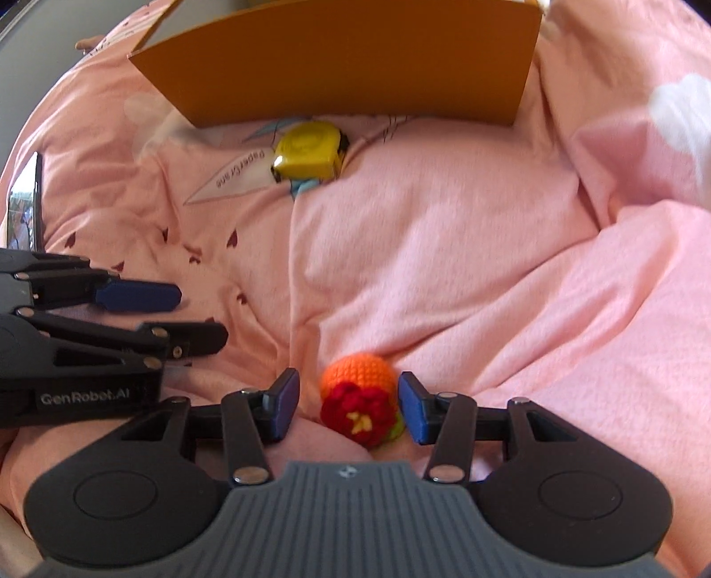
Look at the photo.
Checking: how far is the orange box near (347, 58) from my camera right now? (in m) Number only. 0.180
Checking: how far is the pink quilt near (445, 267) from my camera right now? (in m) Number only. 0.178
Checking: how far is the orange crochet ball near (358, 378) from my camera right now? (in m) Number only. 0.136
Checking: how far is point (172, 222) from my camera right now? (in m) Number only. 0.251
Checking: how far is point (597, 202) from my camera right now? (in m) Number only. 0.165
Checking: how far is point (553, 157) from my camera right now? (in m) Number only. 0.182
